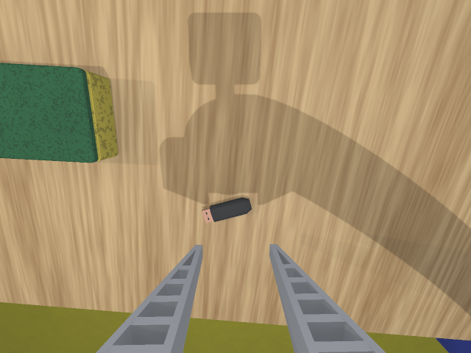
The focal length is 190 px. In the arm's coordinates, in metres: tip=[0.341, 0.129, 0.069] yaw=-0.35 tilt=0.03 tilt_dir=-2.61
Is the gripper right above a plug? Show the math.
Plug: pixel (227, 209)
Going straight down, the gripper lands at: (236, 215)
Error right in the image ≈ -0.009 m
Error up in the image ≈ 0.006 m
Image right, in the arm's axes = (cos(yaw), sin(yaw)) = (cos(-0.35), sin(-0.35)) = (0.939, -0.343)
Image up, in the arm's axes = (-sin(yaw), cos(yaw)) = (0.343, 0.939)
Move = error right × image right + error up × image up = -0.009 × (0.939, -0.343) + 0.006 × (0.343, 0.939) = (-0.006, 0.009) m
Target = tip + move = (0.341, 0.129) + (-0.006, 0.009) = (0.335, 0.138) m
Length of the move = √((-0.006)² + 0.009²) = 0.011 m
Lined up (within 0.02 m)? 0.011 < 0.02, so yes
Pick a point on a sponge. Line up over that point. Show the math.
Sponge: pixel (55, 114)
Going straight down, the gripper lands at: (236, 215)
Error right in the image ≈ -0.131 m
Error up in the image ≈ 0.094 m
Image right, in the arm's axes = (cos(yaw), sin(yaw)) = (cos(-0.35), sin(-0.35)) = (0.939, -0.343)
Image up, in the arm's axes = (-sin(yaw), cos(yaw)) = (0.343, 0.939)
Move = error right × image right + error up × image up = -0.131 × (0.939, -0.343) + 0.094 × (0.343, 0.939) = (-0.091, 0.133) m
Target = tip + move = (0.341, 0.129) + (-0.091, 0.133) = (0.250, 0.262) m
Length of the move = √((-0.091)² + 0.133²) = 0.161 m
Lined up before moving (within 0.02 m)? 0.161 ≥ 0.02, so no
